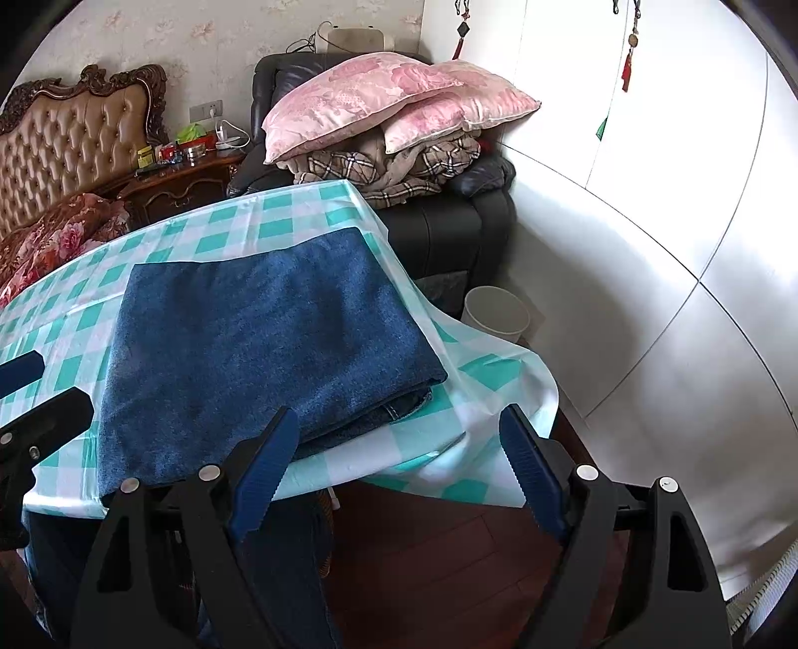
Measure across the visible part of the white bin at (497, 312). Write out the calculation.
Real size ≈ 23.8 cm
Edge pixels: (464, 299), (530, 324)
Size in pixels = √((530 − 464)² + (324 − 299)²) = 71 px
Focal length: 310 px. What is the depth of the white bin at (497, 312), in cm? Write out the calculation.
Distance from the camera = focal length × real size ÷ size in pixels = 310 × 23.8 ÷ 71 = 103.9 cm
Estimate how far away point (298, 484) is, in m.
0.199
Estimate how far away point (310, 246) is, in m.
0.317
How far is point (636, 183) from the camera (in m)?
0.509
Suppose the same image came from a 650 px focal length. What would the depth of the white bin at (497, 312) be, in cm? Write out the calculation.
Distance from the camera = focal length × real size ÷ size in pixels = 650 × 23.8 ÷ 71 = 217.9 cm
